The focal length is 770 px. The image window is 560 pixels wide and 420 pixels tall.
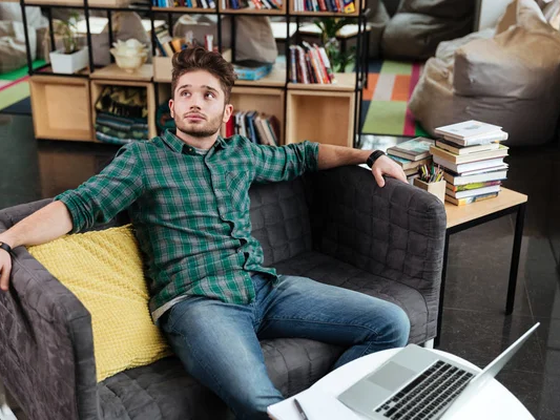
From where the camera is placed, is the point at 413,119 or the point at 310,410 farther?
the point at 413,119

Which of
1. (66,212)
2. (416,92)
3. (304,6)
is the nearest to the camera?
(66,212)

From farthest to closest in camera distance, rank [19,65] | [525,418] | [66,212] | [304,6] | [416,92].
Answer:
1. [19,65]
2. [416,92]
3. [304,6]
4. [66,212]
5. [525,418]

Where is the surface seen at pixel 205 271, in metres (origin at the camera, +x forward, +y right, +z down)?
(2.16, -0.21, 0.17)

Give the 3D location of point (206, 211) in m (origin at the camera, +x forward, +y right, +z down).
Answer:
(2.23, -0.21, 0.00)

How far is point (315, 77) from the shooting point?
4.80m

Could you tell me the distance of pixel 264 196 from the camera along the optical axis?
8.60ft

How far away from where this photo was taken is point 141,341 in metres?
2.08

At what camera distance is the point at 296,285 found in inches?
90.8

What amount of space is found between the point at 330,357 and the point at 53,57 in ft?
12.1

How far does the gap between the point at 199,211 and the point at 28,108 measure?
14.1 ft

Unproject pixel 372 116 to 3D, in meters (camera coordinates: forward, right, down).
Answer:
(5.95, 0.71, -0.73)

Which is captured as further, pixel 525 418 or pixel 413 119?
pixel 413 119

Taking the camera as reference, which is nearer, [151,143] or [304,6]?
[151,143]

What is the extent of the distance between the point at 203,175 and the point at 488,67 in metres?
3.28

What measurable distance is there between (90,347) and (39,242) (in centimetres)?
41

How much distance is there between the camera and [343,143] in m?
5.00

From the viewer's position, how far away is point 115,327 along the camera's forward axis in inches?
80.7

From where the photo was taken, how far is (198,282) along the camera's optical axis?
213 cm

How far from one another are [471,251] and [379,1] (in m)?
5.36

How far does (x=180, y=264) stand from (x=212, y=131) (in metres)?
0.41

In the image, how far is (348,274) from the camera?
8.48 feet

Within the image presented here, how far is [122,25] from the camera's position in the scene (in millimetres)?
5419
